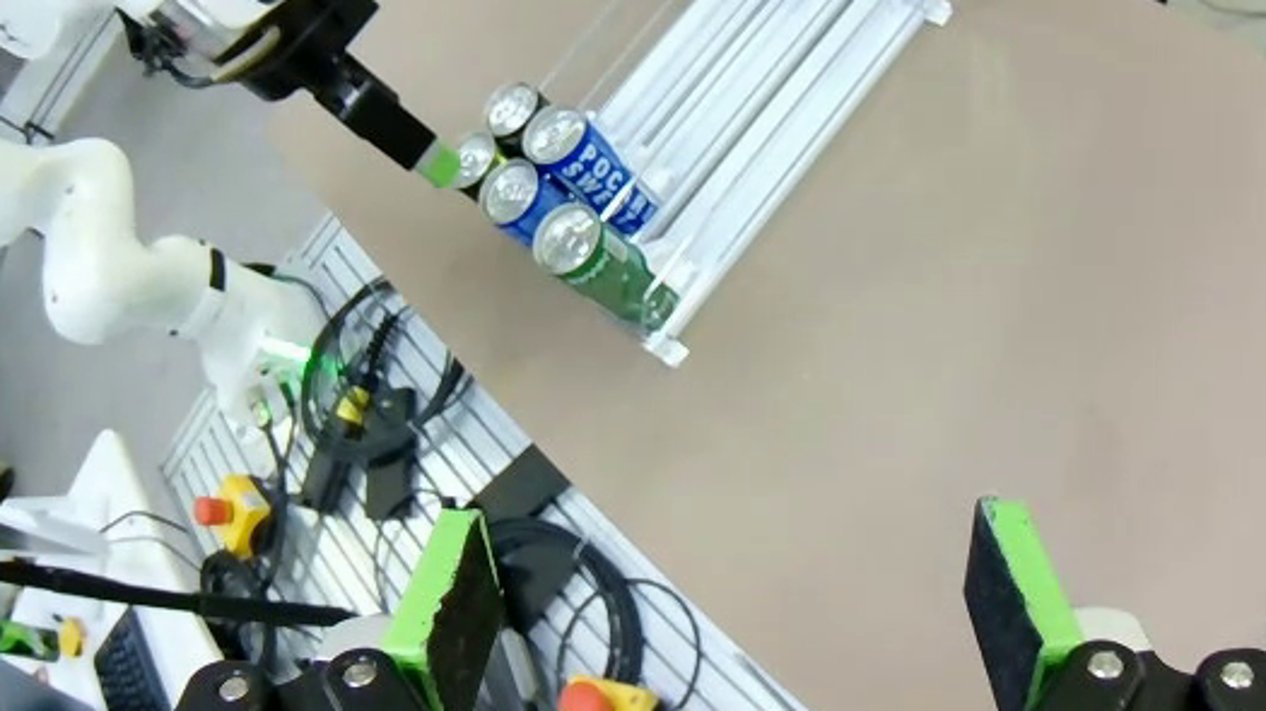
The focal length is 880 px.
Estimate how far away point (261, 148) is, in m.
2.576
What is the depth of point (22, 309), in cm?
298.1
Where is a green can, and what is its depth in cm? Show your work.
Position in the image: (575, 249)
Edges: (586, 297), (625, 239)
Apparent size = √((625 − 586)² + (297 − 239)²) = 70 px
Real size ≈ 4.9 cm
Depth = focal length × real size / apparent size = 880 × 4.9 / 70 = 61.6 cm
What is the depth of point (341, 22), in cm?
44.5
